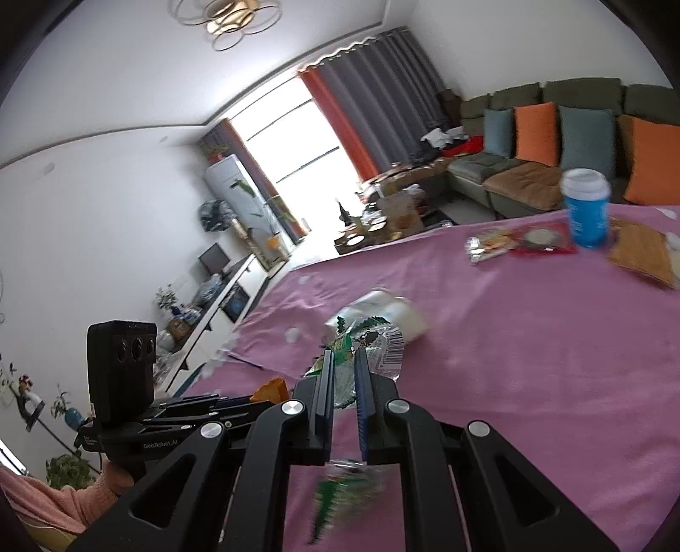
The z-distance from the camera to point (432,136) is 7.8 feet.
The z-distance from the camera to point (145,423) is 0.4 feet.
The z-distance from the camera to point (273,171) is 12.0 feet.
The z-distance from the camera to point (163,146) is 8.0 feet.
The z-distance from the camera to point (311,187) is 12.6 feet.
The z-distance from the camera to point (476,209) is 6.0 feet.
